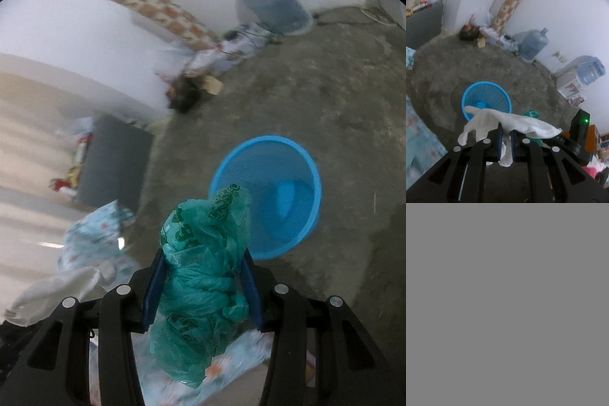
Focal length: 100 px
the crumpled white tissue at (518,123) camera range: 0.102 metres
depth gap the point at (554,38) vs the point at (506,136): 0.847 metres
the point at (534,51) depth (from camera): 1.071 metres
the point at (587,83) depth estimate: 0.895 metres
